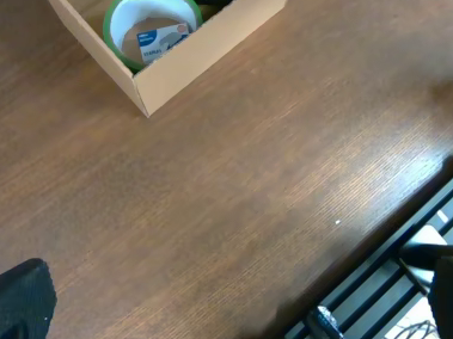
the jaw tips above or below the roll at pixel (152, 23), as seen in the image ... below
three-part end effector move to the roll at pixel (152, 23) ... left by 9.6 cm, up by 0.6 cm and forward by 33.4 cm
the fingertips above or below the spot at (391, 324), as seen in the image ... above
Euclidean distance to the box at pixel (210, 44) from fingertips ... 27.8 cm
